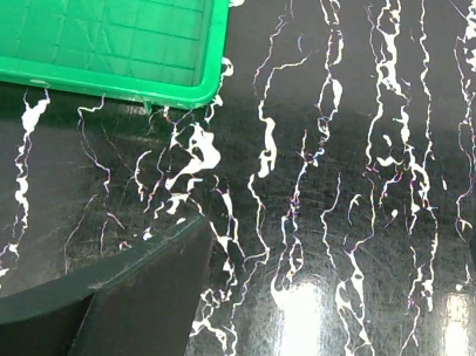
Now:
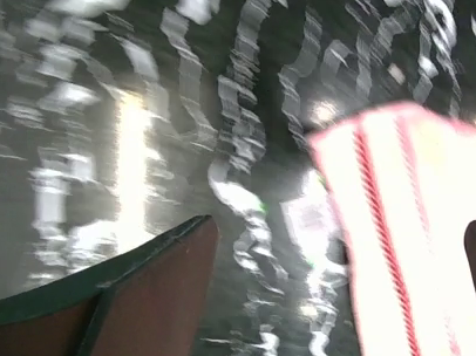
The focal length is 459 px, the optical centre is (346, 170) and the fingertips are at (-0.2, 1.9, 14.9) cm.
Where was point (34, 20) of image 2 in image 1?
[172, 180]
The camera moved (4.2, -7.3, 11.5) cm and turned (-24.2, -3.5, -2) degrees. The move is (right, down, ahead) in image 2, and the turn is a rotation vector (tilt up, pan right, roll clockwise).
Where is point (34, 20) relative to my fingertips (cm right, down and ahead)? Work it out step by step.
Same point in image 1: (172, 180)
Lens distortion: small
With the camera's turn undone = (172, 180) rotated by (24.2, 3.5, 2) degrees = (193, -29)
Parallax in x = 193 - 34 = 159 px
Pixels from centre = 193 - 346 = -153 px
Depth = (focal length * move right - pixels from centre * move ahead) / parallax = (459 * 4.2 - (-153) * 11.5) / 159 = (1927.8 - (-1759.5)) / 159 = 3687.3 / 159 = 23.2 cm
Right of the camera ~ -16.0 cm
Down from the camera ~ -7.7 cm
Offset = (right, down, depth) - fingertips = (-16.0, -7.7, 23.2) - (-0.2, 1.9, 14.9) = (-15.8, -9.6, 8.3) cm
Between the fingers? no
